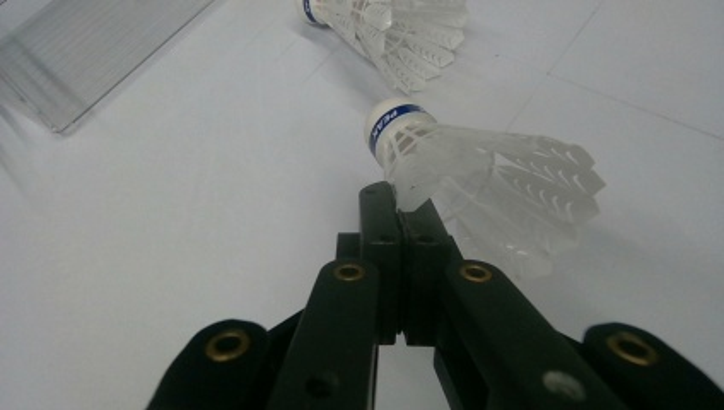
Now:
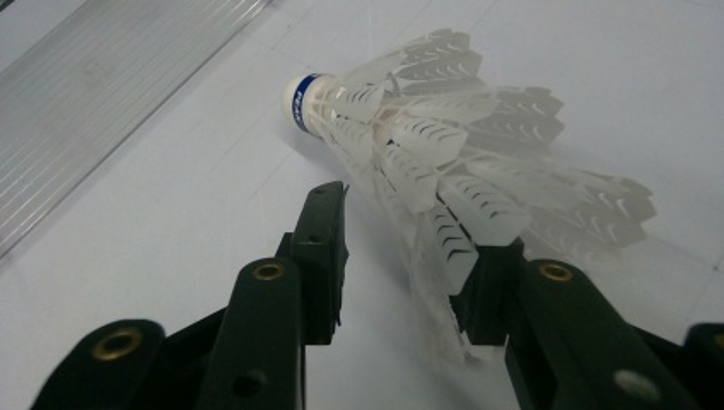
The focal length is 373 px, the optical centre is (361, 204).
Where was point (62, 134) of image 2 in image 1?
[121, 35]
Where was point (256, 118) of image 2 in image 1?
[274, 17]
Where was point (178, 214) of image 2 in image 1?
[221, 76]
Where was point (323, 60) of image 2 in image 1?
out of view
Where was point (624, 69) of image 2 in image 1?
out of view
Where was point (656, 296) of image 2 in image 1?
[518, 90]
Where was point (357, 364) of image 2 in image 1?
[347, 140]
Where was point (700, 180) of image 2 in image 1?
[548, 34]
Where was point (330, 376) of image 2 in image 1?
[330, 148]
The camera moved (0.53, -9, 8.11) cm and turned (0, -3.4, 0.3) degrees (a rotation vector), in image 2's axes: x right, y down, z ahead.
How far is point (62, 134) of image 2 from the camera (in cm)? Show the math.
Match in image 1: (121, 35)
Lens distortion: small
Without the rotation = (121, 35) rotated by (0, 3.4, -0.3) degrees = (150, 42)
Parallax in y = 42 - 134 = -92 px
Pixels from centre = 42 - 204 = -162 px
Depth = (focal length * move down - pixels from centre * move ahead) / parallax = (373 * (-9) - (-162) * 8.11) / (-92) = (-3357 - (-1313.82)) / (-92) = -2043.18 / (-92) = 22.2 cm
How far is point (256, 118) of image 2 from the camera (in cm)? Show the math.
Match in image 1: (274, 17)
Lens distortion: small
Without the rotation = (274, 17) rotated by (0, 3.4, -0.3) degrees = (296, 20)
Parallax in y = 20 - 118 = -98 px
Pixels from centre = 20 - 204 = -184 px
Depth = (focal length * move down - pixels from centre * move ahead) / parallax = (373 * (-9) - (-184) * 8.11) / (-98) = (-3357 - (-1492.24)) / (-98) = -1864.76 / (-98) = 19.0 cm
